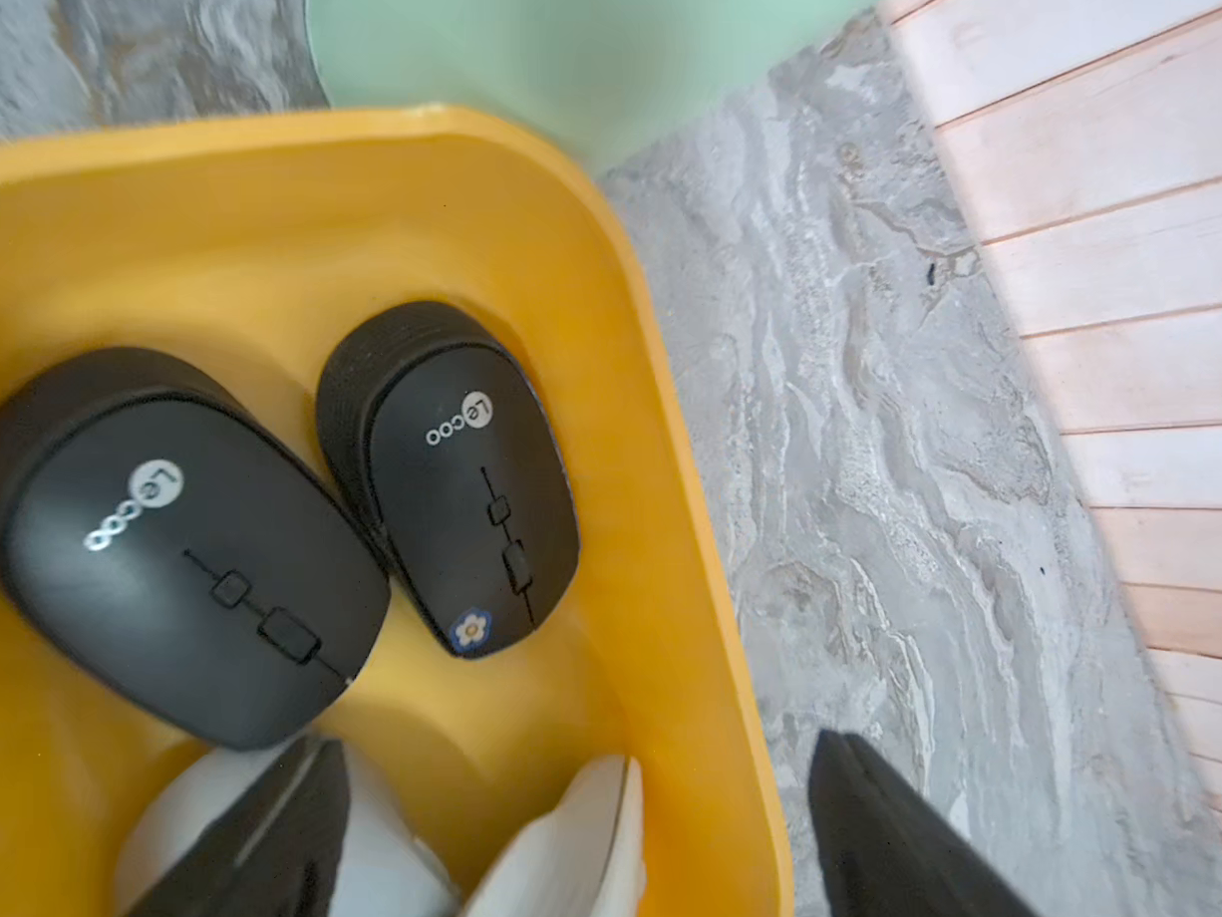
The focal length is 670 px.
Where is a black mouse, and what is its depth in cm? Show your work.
Position in the image: (434, 427)
Endpoints: (368, 320), (542, 621)
Apparent size = √((542 - 368)² + (621 - 320)²) = 348 px
Real size ≈ 9.2 cm
Distance from the camera = focal length · real size / apparent size = 670 · 9.2 / 348 = 17.7 cm
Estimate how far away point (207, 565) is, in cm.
14.2
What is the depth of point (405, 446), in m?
0.164
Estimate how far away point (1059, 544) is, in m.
0.421
